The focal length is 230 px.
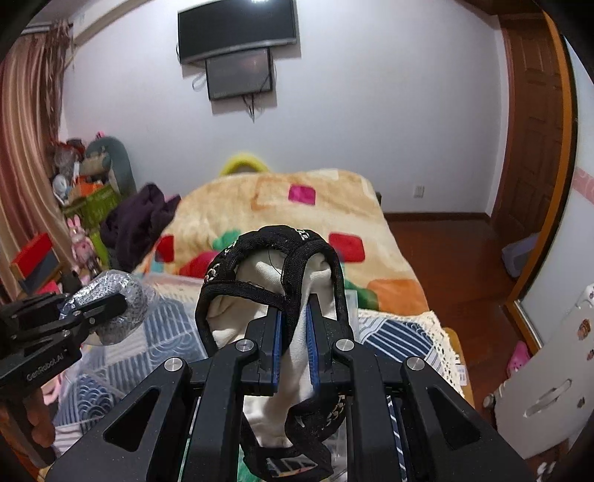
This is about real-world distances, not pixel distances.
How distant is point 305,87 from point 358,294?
1.280 metres

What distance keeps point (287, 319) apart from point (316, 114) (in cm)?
143.4

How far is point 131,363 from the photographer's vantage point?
0.706ft

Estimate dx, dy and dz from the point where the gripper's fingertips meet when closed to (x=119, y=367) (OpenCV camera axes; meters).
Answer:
(-0.223, 0.121, 0.077)

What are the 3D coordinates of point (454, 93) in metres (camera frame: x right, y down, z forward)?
(1.175, -1.100, 1.039)

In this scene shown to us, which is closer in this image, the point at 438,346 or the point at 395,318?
the point at 438,346

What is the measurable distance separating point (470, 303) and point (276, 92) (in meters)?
1.666

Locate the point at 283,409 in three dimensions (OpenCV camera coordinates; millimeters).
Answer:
(-4, 86, 100)

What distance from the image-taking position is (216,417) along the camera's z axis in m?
0.044

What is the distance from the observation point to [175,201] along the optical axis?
81.7 cm

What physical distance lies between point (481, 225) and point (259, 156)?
1992mm

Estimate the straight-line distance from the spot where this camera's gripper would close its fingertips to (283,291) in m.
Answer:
0.021

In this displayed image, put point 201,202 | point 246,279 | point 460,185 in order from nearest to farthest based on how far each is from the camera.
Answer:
point 246,279 < point 201,202 < point 460,185

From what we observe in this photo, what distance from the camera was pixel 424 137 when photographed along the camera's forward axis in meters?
1.277

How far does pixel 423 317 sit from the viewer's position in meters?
0.278

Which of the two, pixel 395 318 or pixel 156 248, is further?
pixel 156 248

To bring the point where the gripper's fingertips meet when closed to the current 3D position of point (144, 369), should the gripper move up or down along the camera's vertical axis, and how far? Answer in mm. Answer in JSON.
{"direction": "down", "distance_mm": 115}

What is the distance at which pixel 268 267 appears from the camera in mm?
118

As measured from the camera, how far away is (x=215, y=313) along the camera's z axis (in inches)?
4.70

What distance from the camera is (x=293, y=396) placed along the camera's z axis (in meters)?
0.101

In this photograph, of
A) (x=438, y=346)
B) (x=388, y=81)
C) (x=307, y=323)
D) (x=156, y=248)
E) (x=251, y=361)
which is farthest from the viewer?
(x=388, y=81)

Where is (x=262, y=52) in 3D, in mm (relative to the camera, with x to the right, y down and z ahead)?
(-160, -1115, 954)

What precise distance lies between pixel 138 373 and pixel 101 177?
173.2 centimetres

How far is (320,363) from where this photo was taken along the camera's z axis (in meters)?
0.070

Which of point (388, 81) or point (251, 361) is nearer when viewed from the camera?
point (251, 361)

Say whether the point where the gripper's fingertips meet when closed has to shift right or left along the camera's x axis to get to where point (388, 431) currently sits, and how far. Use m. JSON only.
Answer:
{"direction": "right", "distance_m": 0.023}

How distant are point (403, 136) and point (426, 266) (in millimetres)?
873
